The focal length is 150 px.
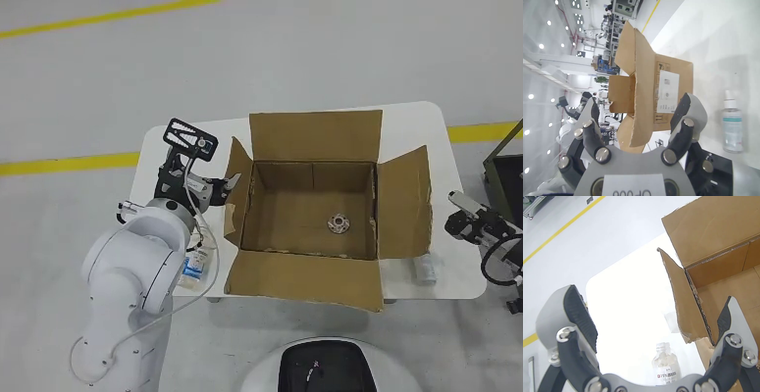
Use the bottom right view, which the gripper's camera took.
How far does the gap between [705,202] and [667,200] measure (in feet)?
4.837

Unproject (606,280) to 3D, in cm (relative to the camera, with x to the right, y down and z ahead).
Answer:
(-15.2, -6.0, 66.2)

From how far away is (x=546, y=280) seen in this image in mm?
2040

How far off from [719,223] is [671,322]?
1.038 ft

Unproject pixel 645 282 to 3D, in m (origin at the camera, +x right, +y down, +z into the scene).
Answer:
(0.016, -0.044, 0.564)

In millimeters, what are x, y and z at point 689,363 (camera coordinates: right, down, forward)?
(141, 203, 419)

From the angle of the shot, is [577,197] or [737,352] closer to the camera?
[737,352]

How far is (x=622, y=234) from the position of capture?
5.331 ft

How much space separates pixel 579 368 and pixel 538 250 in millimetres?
2949

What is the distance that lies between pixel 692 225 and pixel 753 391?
0.930 feet

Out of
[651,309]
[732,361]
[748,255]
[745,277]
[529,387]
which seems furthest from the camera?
[529,387]

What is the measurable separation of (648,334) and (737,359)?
17.46 inches

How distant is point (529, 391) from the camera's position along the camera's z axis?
61.55 inches

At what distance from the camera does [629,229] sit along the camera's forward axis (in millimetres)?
1605

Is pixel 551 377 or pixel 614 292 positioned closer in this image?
pixel 551 377

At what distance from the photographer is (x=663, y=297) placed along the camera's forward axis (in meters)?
0.513

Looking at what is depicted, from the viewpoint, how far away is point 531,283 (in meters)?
2.197

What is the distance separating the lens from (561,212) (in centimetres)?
244.7

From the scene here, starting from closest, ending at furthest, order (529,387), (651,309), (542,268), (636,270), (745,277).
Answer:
(745,277) < (651,309) < (636,270) < (529,387) < (542,268)

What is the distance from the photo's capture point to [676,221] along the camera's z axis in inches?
11.10

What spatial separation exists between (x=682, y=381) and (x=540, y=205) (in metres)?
4.054

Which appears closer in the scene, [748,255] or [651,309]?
[748,255]

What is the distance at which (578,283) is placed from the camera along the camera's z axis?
1721mm
